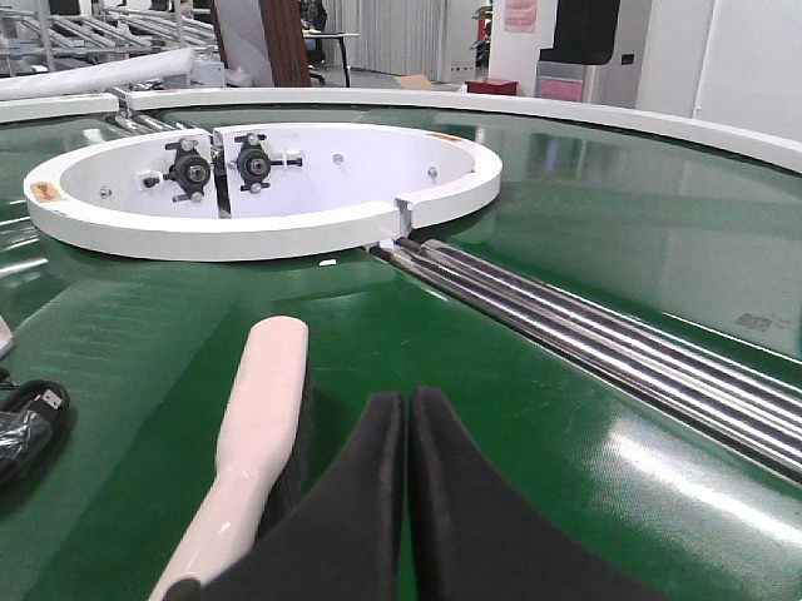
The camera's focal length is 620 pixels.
Give me the side offset to the broom located at (257, 426), measured from the fingertips. Use mm. Don't use digits. -> sixty-eight millimetres to the left
What's the forward offset of the broom located at (257, 426) from the fingertips along the tool axis? Use mm. Don't use digits. -> one hundred fifty-three millimetres
